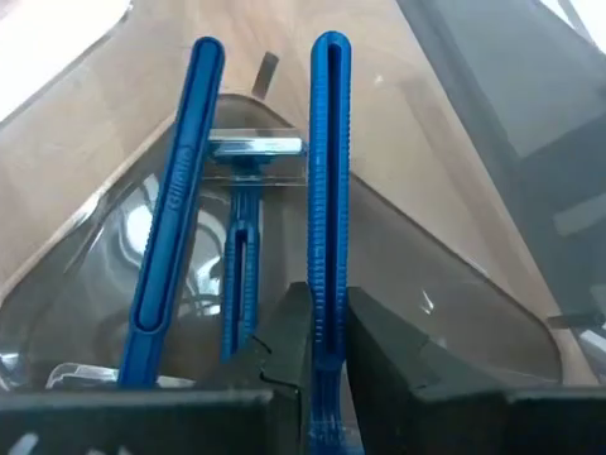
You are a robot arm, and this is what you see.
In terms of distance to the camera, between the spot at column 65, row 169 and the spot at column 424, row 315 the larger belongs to the spot at column 424, row 315.
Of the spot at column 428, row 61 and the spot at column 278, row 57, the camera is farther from the spot at column 428, row 61.
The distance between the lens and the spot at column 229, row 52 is 6.2 inches.
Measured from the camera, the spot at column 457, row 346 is 6.1 inches away.
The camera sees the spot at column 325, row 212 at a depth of 3.9 inches.
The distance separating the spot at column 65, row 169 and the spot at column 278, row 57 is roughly 3.5 inches.
